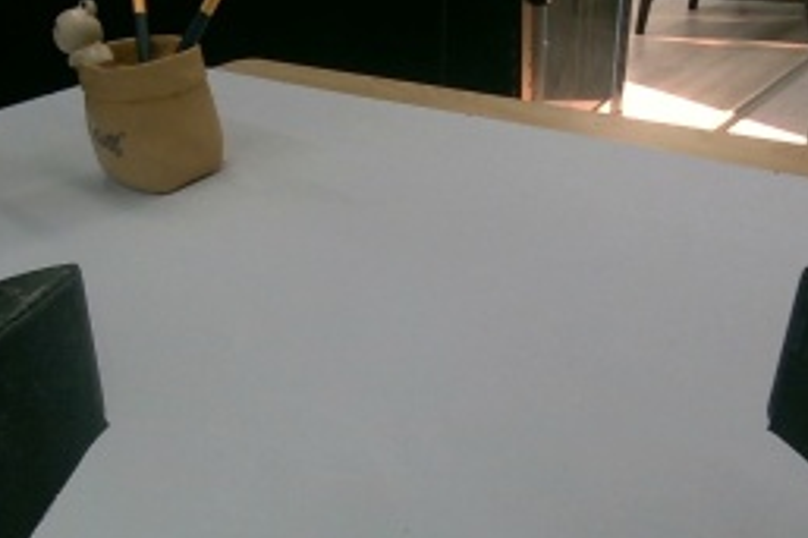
> Does moving the cup to the image centre require increasing its x-coordinate?
yes
> After flipping this image so left swaps with right, is the cup on the left or right?
right
